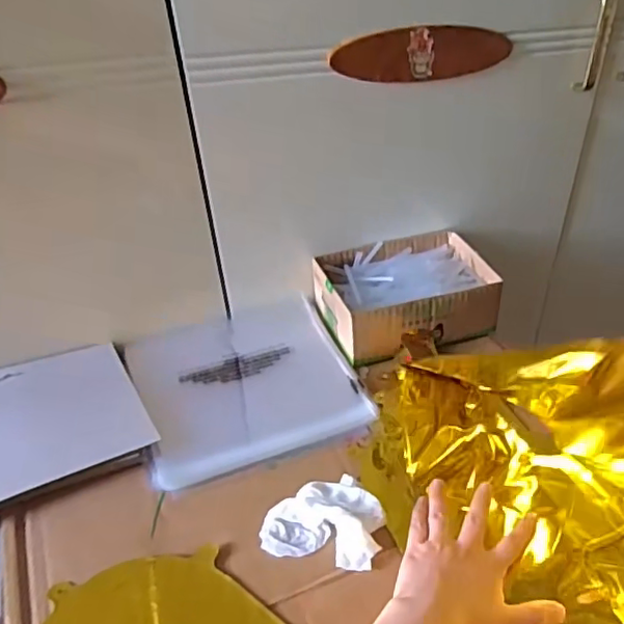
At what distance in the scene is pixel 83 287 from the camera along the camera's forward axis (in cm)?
85.5

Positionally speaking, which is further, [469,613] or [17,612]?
[17,612]

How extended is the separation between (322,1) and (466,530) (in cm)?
55.2

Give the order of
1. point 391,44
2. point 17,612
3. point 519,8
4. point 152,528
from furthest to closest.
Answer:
point 519,8 > point 391,44 > point 152,528 > point 17,612

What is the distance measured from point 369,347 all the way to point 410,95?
286mm

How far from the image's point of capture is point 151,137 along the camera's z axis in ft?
2.73

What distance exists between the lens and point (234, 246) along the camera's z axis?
2.290 ft

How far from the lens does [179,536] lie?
1.694 feet

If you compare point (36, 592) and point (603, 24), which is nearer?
point (36, 592)

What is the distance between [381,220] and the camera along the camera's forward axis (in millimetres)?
734

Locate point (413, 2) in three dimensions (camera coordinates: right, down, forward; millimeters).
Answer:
(118, -333, 694)

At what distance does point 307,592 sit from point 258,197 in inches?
16.13

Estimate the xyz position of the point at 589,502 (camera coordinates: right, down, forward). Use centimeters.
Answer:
(25.2, 17.2, 50.5)

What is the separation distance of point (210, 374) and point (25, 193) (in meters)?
0.32

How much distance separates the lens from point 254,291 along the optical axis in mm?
726

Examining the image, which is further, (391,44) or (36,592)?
(391,44)

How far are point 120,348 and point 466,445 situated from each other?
1.247 ft

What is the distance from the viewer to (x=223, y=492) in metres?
0.54

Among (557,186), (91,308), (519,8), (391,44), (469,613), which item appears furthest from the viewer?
(91,308)

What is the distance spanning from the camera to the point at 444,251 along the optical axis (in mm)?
737

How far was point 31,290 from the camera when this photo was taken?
2.724 feet

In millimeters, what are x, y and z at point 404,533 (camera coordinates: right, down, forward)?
(79, 186, 488)

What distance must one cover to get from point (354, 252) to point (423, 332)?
0.13 m
